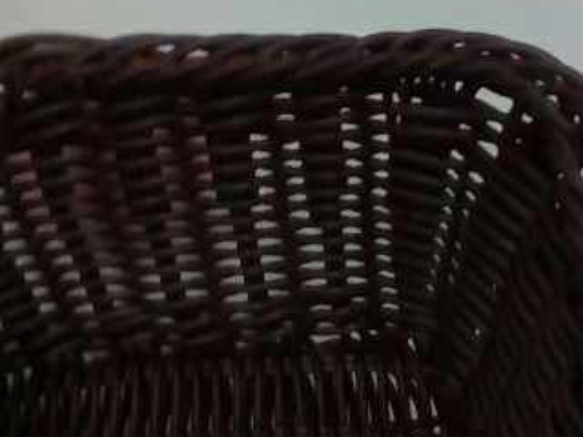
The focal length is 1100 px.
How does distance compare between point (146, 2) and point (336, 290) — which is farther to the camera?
point (146, 2)

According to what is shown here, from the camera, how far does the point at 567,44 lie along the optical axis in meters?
0.526

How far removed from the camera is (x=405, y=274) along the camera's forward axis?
0.363m

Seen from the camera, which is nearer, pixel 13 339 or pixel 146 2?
pixel 13 339

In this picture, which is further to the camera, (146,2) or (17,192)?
(146,2)

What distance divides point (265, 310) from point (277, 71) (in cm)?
10.0

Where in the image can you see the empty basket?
[314,53]

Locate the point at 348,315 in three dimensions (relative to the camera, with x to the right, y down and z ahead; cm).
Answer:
(2.0, 3.4, 38.1)

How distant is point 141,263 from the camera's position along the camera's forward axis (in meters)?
0.353

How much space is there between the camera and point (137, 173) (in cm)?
32.6

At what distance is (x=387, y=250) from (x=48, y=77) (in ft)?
0.397

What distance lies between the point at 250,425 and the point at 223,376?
0.021 meters

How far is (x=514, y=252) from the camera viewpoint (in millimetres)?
304

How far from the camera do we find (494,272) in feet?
1.041

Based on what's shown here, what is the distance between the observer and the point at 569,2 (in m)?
0.549

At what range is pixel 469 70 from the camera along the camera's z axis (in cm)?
30.6

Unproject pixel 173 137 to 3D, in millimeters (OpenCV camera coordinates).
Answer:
(-33, -23, 317)

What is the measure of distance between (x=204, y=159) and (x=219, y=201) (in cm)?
1.8
